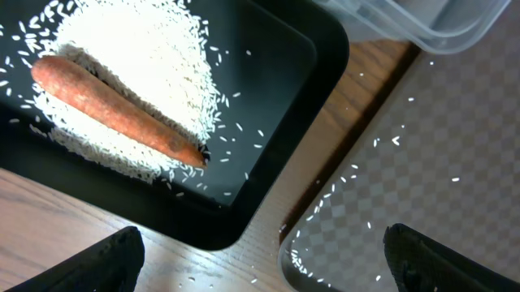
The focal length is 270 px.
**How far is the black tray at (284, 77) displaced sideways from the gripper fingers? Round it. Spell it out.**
Right two centimetres.

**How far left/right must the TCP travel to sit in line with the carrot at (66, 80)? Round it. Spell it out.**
Left thirteen centimetres.

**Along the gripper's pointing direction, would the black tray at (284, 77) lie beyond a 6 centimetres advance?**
Yes.

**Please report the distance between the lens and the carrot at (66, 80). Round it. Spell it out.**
Seventeen centimetres.

